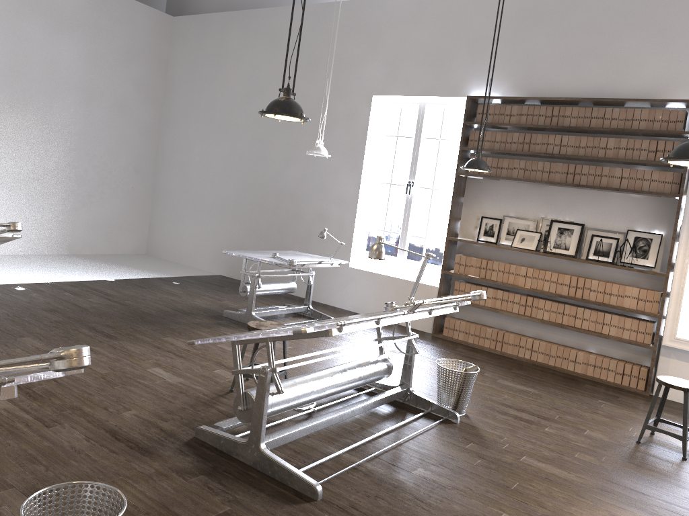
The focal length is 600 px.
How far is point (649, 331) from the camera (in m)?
6.143
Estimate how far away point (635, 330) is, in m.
6.228
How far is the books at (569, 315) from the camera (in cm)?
665.8
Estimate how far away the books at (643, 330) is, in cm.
622.1
